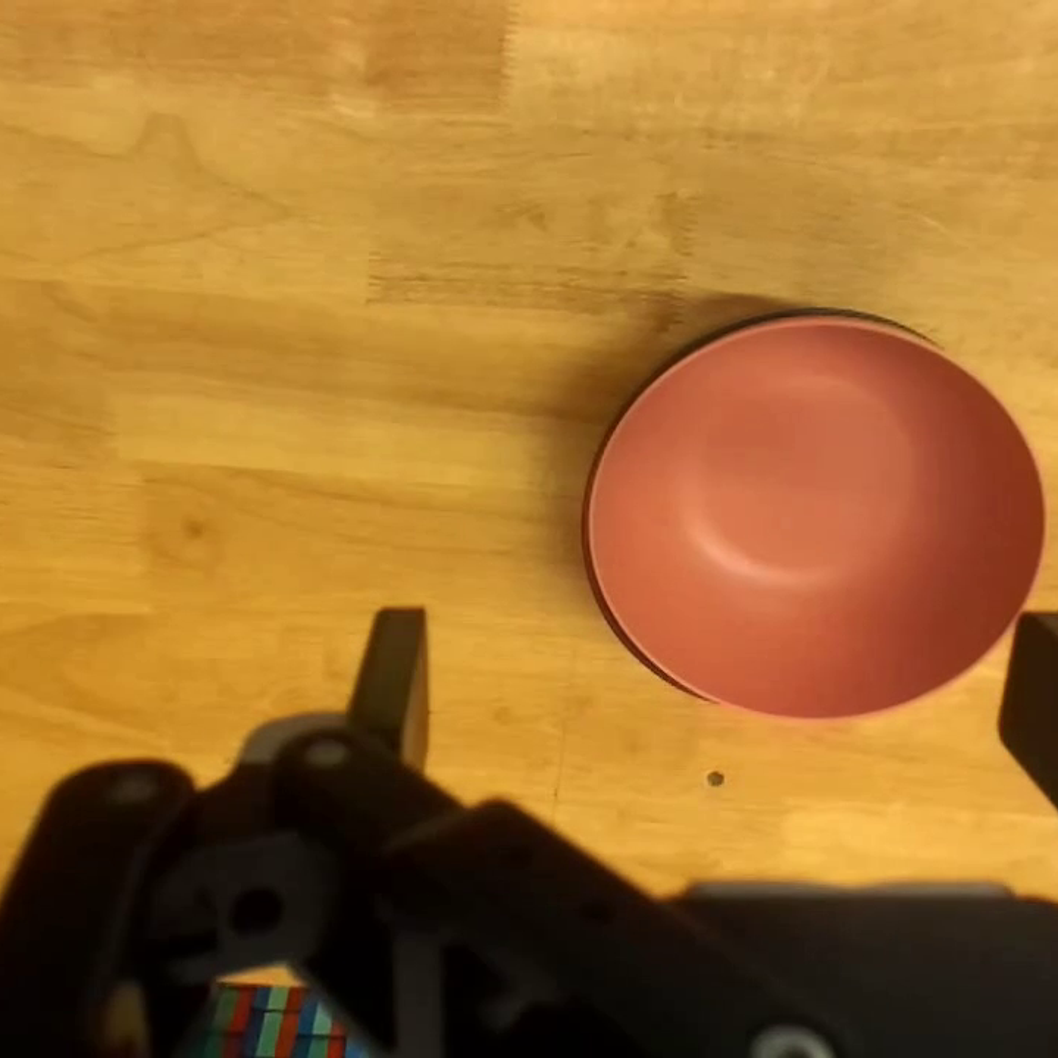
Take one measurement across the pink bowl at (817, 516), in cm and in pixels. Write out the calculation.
Real size ≈ 19.2 cm
Edge pixels: (584, 516), (1045, 516)
Size in the image = 1045 − 584 = 461 px
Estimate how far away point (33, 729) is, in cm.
54.4
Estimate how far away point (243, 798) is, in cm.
11.5
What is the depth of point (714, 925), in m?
0.09
